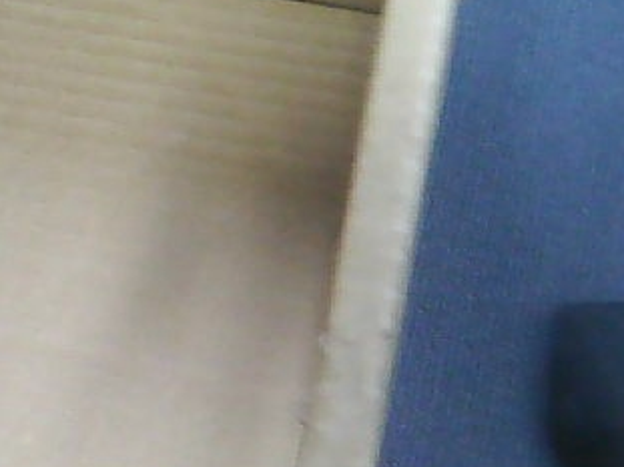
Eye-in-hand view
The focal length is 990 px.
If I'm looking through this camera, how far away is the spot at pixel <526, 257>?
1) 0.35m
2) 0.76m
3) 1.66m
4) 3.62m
1
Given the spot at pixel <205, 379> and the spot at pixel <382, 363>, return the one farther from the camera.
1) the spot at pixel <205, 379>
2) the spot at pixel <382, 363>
1
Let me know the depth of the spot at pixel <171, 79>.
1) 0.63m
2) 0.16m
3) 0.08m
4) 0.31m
4
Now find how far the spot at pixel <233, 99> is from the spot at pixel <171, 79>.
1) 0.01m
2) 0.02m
2
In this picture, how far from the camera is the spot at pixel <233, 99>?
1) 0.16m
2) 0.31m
2
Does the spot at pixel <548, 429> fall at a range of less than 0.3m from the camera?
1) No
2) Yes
2
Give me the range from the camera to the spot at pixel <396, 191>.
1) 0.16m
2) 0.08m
2
